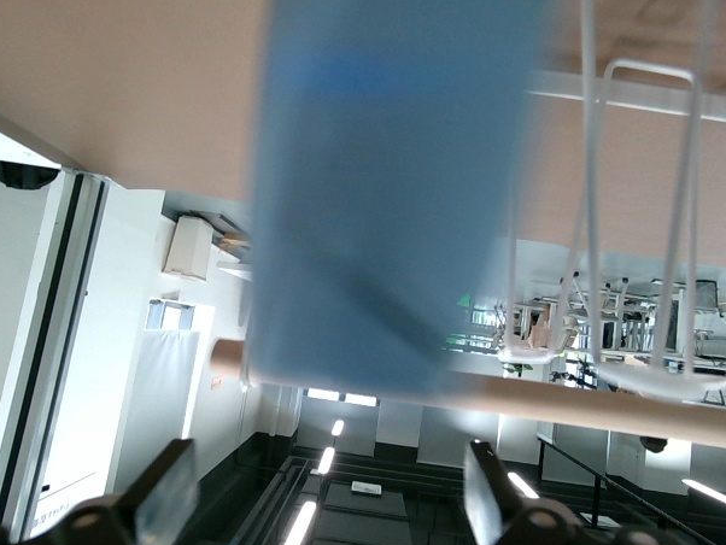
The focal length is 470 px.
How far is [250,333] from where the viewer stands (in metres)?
0.145

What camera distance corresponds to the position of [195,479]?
0.151 meters

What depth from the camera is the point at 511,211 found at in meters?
0.127

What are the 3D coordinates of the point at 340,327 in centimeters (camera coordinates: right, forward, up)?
(-0.6, 13.1, -1.5)

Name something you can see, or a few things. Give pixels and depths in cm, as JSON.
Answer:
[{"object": "rack", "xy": [650, 221], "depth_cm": 45.8}, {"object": "cup", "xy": [384, 182], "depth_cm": 12.6}]

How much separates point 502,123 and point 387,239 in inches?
1.76

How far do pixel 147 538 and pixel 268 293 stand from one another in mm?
67

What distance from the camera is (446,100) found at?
126 millimetres

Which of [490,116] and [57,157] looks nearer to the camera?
[490,116]

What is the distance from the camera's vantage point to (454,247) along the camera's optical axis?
0.127 meters

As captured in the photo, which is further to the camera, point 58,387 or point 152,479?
point 58,387

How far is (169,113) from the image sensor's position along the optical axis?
1.207ft

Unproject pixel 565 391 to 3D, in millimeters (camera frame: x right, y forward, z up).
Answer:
(70, 161, -41)

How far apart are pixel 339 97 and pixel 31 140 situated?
502 mm

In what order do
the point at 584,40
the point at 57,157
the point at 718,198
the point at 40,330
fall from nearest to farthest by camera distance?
the point at 584,40 < the point at 718,198 < the point at 57,157 < the point at 40,330

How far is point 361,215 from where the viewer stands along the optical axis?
127mm

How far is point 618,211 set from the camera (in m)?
0.444

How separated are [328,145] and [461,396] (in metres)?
0.093
